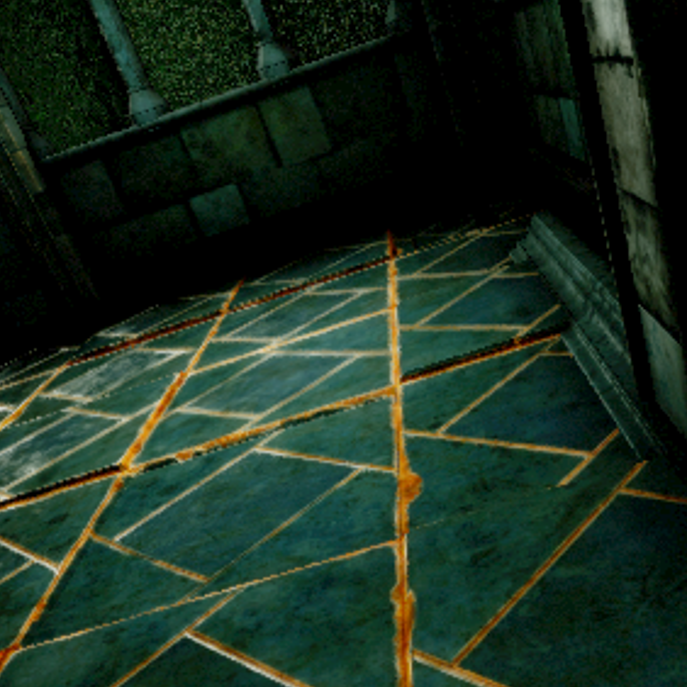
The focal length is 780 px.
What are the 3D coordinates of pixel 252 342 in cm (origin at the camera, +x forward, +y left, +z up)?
(438, 47, -3)

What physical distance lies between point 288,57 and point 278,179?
0.79 meters

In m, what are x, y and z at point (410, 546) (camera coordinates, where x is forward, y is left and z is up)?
(1.89, -0.17, -0.52)

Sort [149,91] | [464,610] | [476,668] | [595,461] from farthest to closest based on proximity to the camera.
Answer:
1. [149,91]
2. [595,461]
3. [464,610]
4. [476,668]

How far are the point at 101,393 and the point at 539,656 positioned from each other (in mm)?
3530

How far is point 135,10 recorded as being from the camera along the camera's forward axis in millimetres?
17543

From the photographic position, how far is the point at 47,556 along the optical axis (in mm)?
2691

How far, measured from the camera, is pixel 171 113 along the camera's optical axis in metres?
5.83

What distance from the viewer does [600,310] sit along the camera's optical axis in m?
2.72

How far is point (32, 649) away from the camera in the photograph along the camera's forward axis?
2148 millimetres

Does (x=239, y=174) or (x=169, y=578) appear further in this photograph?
(x=239, y=174)

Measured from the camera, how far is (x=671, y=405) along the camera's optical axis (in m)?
1.86

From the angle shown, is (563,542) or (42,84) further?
(42,84)

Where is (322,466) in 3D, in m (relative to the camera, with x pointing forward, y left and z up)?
(2.64, 0.06, -0.43)

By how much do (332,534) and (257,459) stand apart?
77 cm

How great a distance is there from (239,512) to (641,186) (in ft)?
5.20

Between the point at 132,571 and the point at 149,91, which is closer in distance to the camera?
the point at 132,571

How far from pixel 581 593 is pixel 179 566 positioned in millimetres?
1301

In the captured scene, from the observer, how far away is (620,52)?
5.08ft

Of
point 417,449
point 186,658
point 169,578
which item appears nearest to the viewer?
point 186,658

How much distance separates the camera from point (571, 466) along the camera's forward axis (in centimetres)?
203

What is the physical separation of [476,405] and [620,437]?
614mm

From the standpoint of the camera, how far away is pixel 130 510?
9.42 feet
